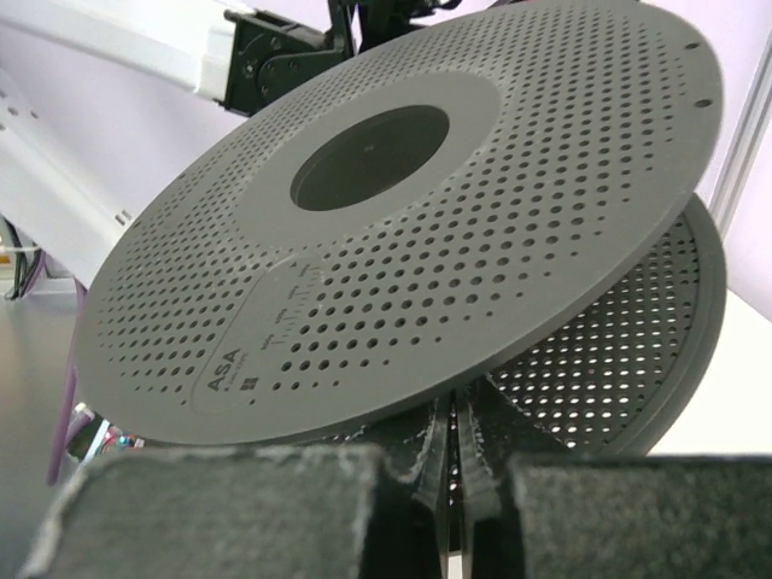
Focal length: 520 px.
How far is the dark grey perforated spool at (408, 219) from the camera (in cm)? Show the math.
Real size ≈ 17.6 cm
Endpoints: (91, 403), (707, 47)
Size in pixels = √((707 - 91)² + (403 - 47)²) = 711 px
Distance from the camera = focal length × real size / size in pixels = 520 × 17.6 / 711 = 12.9 cm
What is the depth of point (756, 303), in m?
0.809
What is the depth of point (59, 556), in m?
0.029
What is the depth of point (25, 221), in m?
0.365
